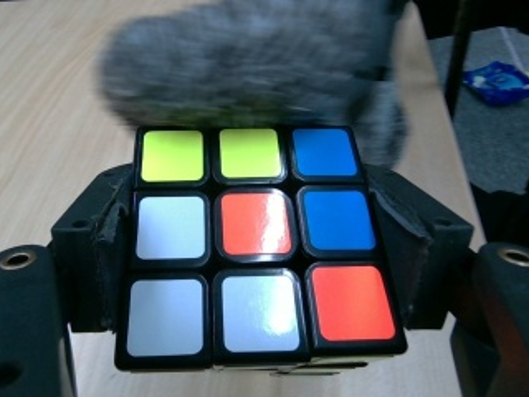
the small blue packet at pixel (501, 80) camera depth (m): 1.25
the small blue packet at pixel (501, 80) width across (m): 0.20
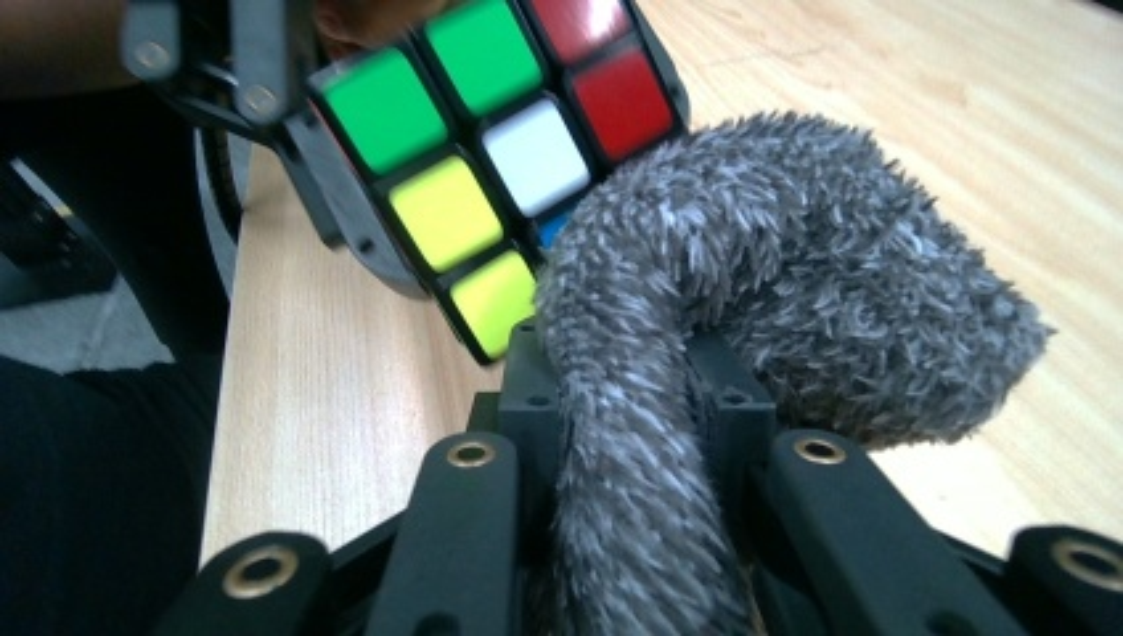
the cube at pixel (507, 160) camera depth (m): 0.12
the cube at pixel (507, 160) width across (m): 0.02
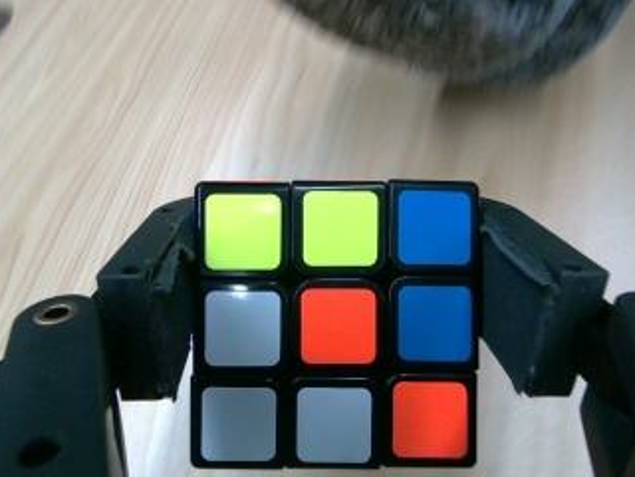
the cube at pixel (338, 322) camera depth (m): 0.09
